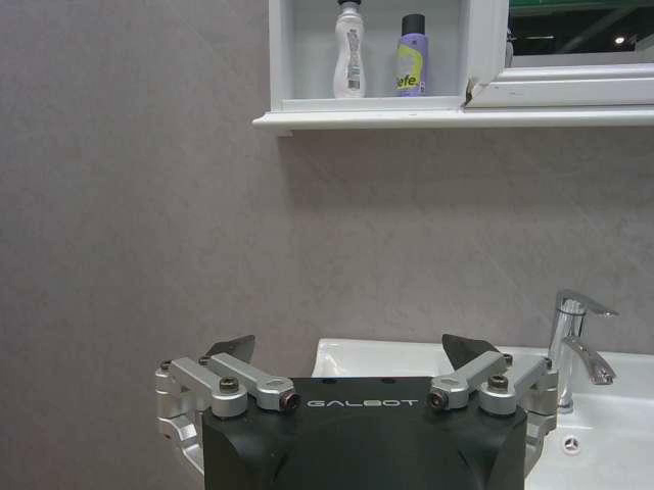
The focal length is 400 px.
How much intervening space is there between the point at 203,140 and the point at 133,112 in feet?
0.47

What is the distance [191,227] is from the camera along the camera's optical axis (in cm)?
74.8

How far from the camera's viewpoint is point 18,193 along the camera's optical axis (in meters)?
0.79

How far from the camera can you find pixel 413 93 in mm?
585

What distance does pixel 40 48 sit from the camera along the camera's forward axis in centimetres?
73.0

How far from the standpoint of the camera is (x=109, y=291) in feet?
2.61

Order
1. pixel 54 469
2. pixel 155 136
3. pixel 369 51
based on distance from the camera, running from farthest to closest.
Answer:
pixel 54 469 → pixel 155 136 → pixel 369 51

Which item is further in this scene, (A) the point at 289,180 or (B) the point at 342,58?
(A) the point at 289,180

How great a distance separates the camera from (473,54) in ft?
1.73

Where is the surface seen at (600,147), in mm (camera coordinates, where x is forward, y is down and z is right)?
(628, -163, 428)

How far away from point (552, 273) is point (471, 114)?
1.044 ft

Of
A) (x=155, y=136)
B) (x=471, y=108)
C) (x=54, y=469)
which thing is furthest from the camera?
(x=54, y=469)

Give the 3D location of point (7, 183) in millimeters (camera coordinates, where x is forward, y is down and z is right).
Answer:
(786, -134, -633)

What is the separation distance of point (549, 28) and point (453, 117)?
0.19 metres

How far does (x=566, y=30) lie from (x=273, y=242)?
547 mm

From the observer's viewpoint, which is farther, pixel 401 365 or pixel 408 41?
pixel 401 365

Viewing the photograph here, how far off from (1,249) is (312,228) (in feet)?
2.12

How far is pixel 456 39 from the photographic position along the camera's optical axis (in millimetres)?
628

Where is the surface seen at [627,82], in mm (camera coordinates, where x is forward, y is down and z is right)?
(507, -215, 380)

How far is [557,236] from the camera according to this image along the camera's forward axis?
0.66 meters

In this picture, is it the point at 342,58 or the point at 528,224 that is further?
the point at 528,224

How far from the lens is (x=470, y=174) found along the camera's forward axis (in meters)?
0.66

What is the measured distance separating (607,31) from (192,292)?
2.557 feet
